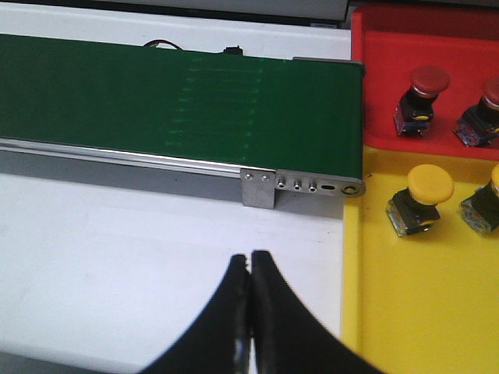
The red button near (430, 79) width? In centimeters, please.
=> 3.5 centimeters.
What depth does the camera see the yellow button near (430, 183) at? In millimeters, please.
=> 322 millimeters.
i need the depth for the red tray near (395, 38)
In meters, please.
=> 0.540 meters.
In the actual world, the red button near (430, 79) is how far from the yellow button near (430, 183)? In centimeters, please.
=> 12.5 centimeters.
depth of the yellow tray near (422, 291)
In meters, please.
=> 0.349 meters.
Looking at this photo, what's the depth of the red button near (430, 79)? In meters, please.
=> 0.387 meters.
